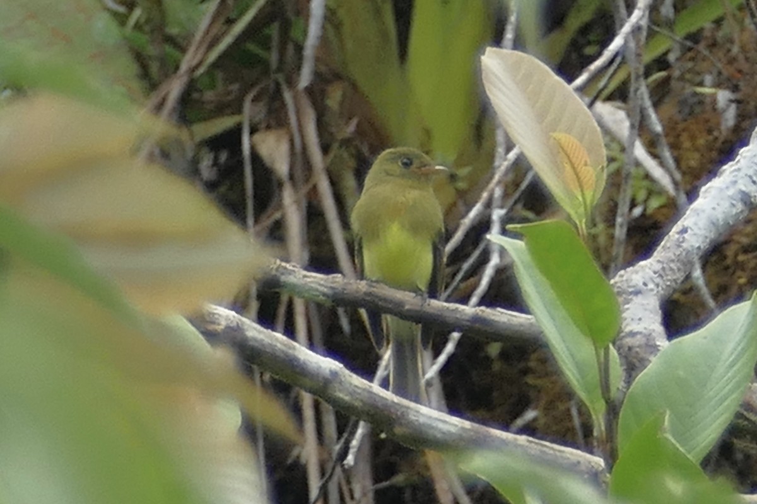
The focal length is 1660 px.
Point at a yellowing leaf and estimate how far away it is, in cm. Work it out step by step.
Pixel: (545, 118)
Endpoints: (492, 48), (595, 201)
Span in pixels = √((595 - 492)² + (201 - 48)²) = 184 px
Real span ≈ 8.9 cm
Distance = focal length × real span / span in pixels = 1660 × 8.9 / 184 = 80.3 cm
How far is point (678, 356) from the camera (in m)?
0.72
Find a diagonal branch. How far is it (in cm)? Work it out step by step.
Pixel: (379, 400)
Endpoints: (194, 321), (597, 481)
Span in pixels = √((597 - 194)² + (481 - 321)²) = 434 px
Real span ≈ 22.2 cm
Distance = focal length × real span / span in pixels = 1660 × 22.2 / 434 = 84.9 cm
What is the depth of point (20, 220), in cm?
40.7
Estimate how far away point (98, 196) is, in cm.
41.5
